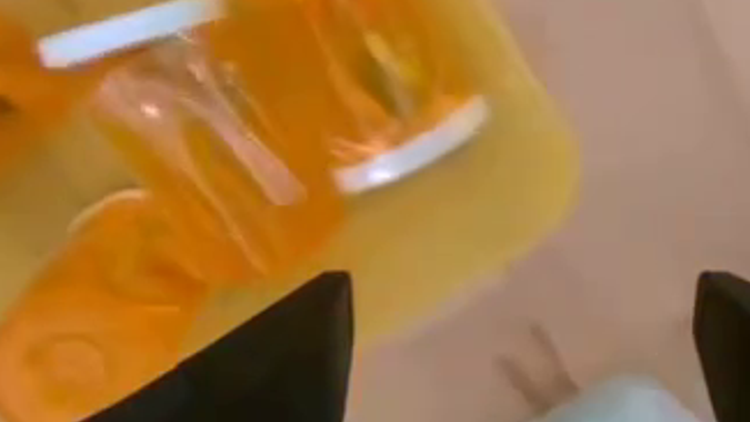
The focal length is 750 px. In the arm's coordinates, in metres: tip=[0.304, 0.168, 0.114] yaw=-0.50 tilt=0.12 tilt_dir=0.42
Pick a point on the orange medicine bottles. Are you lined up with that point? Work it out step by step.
Orange medicine bottles: pixel (324, 19)
Going straight down, the gripper lands at: (474, 132)
Gap right in the picture ≈ -0.038 m
Gap up in the picture ≈ 0.037 m
Picture right, in the arm's axes = (cos(yaw), sin(yaw)) = (cos(-0.50), sin(-0.50)) = (0.878, -0.479)
Picture up, in the arm's axes = (-sin(yaw), cos(yaw)) = (0.479, 0.878)
Move = gap right × picture right + gap up × picture up = -0.038 × (0.878, -0.479) + 0.037 × (0.479, 0.878) = (-0.016, 0.051) m
New position = tip + move = (0.304, 0.168) + (-0.016, 0.051) = (0.288, 0.219) m
Distance to move = √((-0.016)² + 0.051²) = 0.053 m
Lined up (within 0.02 m)? 0.053 ≥ 0.02, so no
